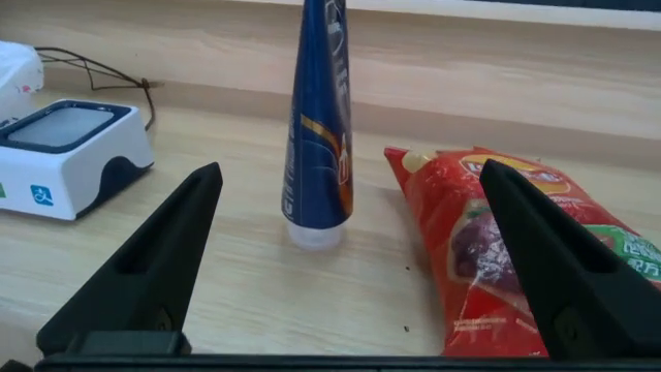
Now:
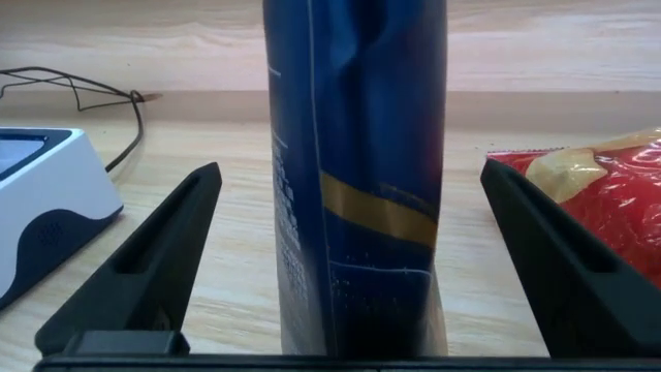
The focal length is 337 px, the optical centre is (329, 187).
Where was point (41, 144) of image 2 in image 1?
[112, 115]
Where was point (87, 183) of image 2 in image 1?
[136, 143]
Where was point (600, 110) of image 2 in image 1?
[490, 131]
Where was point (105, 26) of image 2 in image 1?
[120, 21]
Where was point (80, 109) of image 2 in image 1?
[93, 88]
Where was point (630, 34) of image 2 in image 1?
[514, 82]
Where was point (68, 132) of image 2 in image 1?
[128, 109]
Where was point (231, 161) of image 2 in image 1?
[229, 142]
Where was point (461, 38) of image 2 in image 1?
[404, 69]
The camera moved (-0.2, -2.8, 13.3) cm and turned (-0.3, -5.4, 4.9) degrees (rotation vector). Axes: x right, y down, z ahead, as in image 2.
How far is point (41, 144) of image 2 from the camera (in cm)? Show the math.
Match in image 1: (112, 115)
Lens distortion: small
With the camera's turn undone = (112, 115) rotated by (0.3, 5.4, -4.9) degrees = (149, 134)
Parallax in x = 149 − 41 = 108 px
Pixels from centre = 149 − 329 = -180 px
Depth = (focal length × move right − pixels from centre × move ahead) / parallax = (337 × (-0.2) − (-180) × 13.3) / 108 = (-67.4 − (-2394)) / 108 = 2326.6 / 108 = 21.5 cm
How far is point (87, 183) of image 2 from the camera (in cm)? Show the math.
Match in image 1: (136, 143)
Lens distortion: small
With the camera's turn undone = (136, 143) rotated by (0.3, 5.4, -4.9) degrees = (173, 158)
Parallax in x = 173 − 87 = 86 px
Pixels from centre = 173 − 329 = -156 px
Depth = (focal length × move right − pixels from centre × move ahead) / parallax = (337 × (-0.2) − (-156) × 13.3) / 86 = (-67.4 − (-2074.8)) / 86 = 2007.4 / 86 = 23.3 cm
